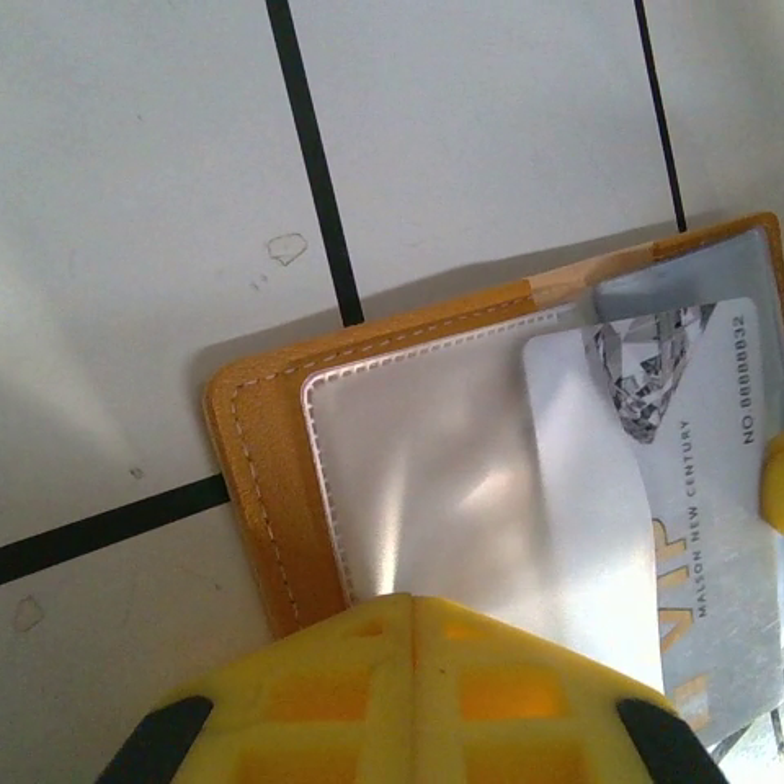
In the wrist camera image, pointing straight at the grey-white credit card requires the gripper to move up.
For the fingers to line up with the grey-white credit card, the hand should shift 0.05m to the right.
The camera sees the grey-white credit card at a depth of 0.12m.
